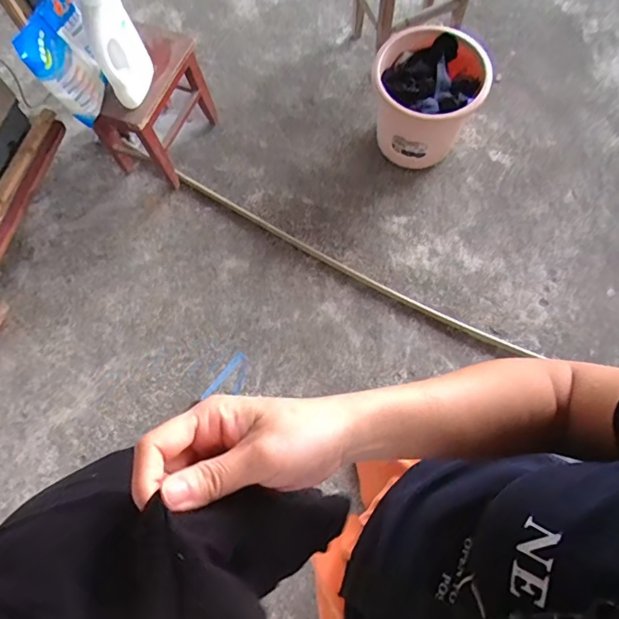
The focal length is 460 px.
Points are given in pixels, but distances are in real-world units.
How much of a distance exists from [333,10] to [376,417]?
200.0 cm

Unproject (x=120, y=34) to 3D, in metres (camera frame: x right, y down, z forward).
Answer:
(-0.452, -0.659, 1.108)

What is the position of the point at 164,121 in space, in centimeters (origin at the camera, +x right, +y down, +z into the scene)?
(-51.9, -67.3, 166.1)

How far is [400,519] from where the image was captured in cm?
39.9

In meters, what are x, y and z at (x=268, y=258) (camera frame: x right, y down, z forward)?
(-0.131, -0.165, 1.493)

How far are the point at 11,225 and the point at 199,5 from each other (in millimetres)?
1101

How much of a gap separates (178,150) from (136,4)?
677mm

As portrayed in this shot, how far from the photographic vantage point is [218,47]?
1.686 meters

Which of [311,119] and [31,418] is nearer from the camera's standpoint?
[31,418]

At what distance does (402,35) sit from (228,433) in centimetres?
146.6

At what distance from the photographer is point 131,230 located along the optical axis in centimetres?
152.5

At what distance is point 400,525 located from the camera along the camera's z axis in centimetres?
39.3

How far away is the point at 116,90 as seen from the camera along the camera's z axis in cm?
119.3

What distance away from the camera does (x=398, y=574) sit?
1.155 feet

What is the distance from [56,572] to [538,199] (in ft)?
5.417

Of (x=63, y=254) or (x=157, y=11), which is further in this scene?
(x=157, y=11)

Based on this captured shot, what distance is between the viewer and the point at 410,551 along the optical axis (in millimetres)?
358

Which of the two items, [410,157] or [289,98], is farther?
[289,98]

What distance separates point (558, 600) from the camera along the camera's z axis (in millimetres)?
218

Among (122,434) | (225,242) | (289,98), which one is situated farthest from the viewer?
(289,98)

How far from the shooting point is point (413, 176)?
61.80 inches

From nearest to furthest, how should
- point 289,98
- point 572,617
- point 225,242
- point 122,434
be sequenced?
point 572,617 → point 122,434 → point 225,242 → point 289,98

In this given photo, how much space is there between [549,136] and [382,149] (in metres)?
0.651
